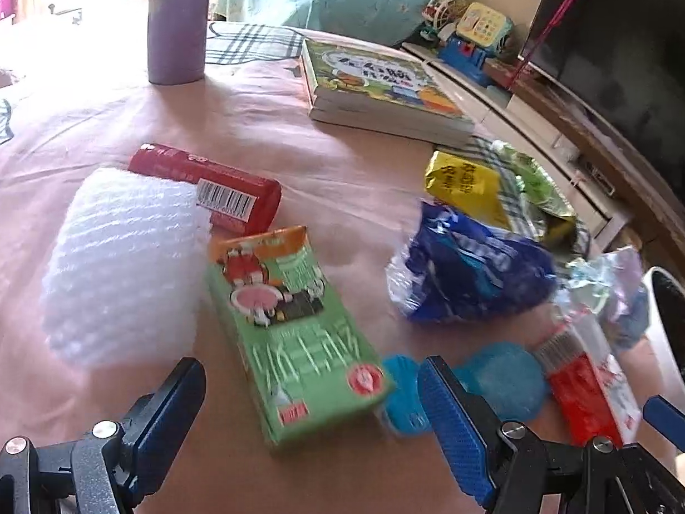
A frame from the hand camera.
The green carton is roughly 43 millimeters across.
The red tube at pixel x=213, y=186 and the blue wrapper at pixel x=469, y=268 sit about 129 millimeters from each other.
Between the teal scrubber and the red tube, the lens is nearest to the teal scrubber.
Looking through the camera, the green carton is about 124 millimeters away.
